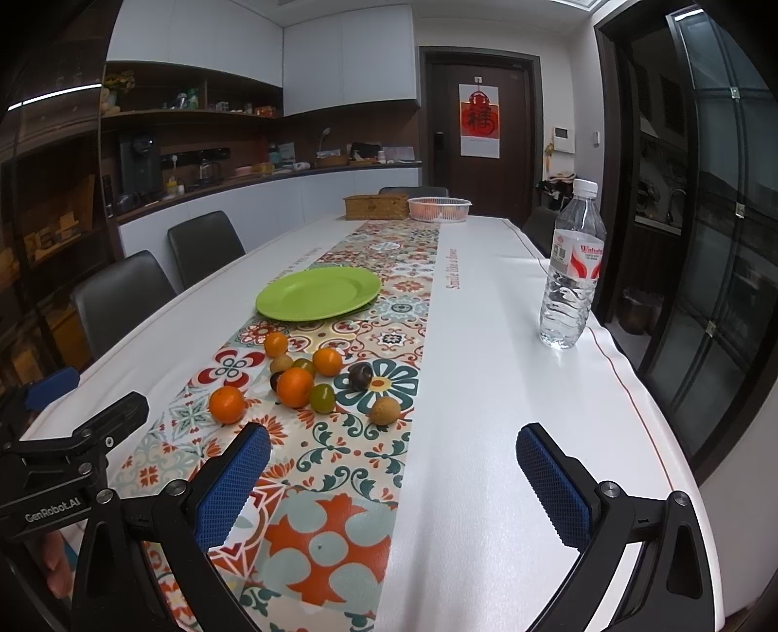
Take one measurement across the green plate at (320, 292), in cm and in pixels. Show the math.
True size ~ 21.8 cm
Edge pixels: (255, 306), (380, 281)
Size in the image = sqrt((380 - 255)**2 + (306 - 281)**2) = 127 px
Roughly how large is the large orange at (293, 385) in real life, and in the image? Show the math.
True size ~ 4.0 cm
Edge pixels: (288, 407), (299, 367)
Size in the image = sqrt((299 - 288)**2 + (407 - 367)**2) = 41 px
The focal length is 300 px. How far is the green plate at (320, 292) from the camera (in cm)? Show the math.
Distance = focal length * true size / size in the image = 300 * 21.8 / 127 = 51.5 cm
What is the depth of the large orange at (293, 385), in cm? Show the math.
Distance = focal length * true size / size in the image = 300 * 4.0 / 41 = 29.3 cm
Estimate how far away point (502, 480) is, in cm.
21.3
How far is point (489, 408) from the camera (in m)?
0.285
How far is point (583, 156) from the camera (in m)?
1.592
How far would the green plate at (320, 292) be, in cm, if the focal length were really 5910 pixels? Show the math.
Distance = focal length * true size / size in the image = 5910 * 21.8 / 127 = 1014.5 cm
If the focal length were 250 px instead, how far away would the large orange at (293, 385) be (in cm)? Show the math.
Distance = focal length * true size / size in the image = 250 * 4.0 / 41 = 24.4 cm
